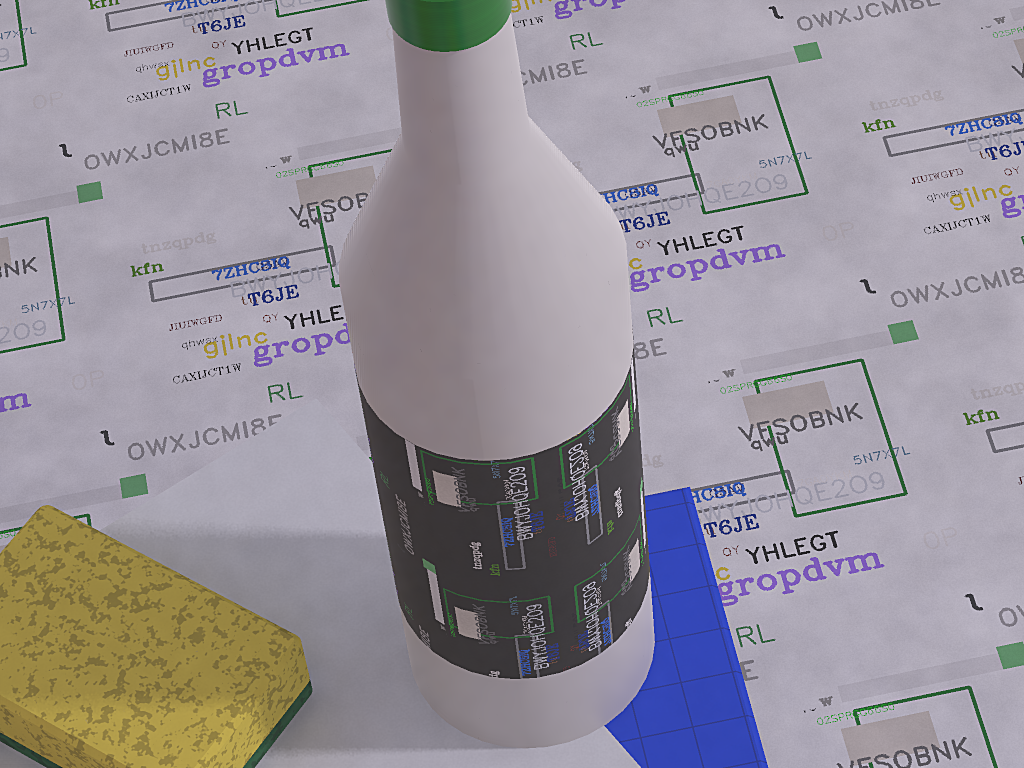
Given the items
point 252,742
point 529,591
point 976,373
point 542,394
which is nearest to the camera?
point 542,394

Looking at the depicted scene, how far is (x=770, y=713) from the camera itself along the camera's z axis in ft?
5.677

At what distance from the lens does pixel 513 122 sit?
793 millimetres

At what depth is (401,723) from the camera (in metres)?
0.985

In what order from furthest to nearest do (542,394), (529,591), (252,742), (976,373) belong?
1. (976,373)
2. (252,742)
3. (529,591)
4. (542,394)

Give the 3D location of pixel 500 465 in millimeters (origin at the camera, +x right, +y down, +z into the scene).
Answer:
(-3, 22, 858)

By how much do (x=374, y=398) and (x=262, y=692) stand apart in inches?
5.43

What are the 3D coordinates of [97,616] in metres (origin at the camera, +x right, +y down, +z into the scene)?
(-0.125, 0.070, 0.980)

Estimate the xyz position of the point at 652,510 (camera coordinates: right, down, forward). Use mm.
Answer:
(44, 40, 1025)

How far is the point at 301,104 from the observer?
2.016 metres

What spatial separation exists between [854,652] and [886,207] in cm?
31.2

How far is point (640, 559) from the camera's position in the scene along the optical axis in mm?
940

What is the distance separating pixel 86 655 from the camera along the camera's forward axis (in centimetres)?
97.2

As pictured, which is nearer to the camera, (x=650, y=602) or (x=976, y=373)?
(x=650, y=602)

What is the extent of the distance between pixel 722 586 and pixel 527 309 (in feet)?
3.201

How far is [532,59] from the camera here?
2.024 meters

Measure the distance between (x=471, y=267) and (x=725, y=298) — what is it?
3.599ft

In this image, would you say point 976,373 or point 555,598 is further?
point 976,373

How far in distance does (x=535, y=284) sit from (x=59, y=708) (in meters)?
0.234

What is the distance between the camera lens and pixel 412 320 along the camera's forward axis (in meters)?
0.825

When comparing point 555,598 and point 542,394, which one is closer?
point 542,394

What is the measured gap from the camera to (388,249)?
82.1cm

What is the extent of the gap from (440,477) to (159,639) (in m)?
0.146
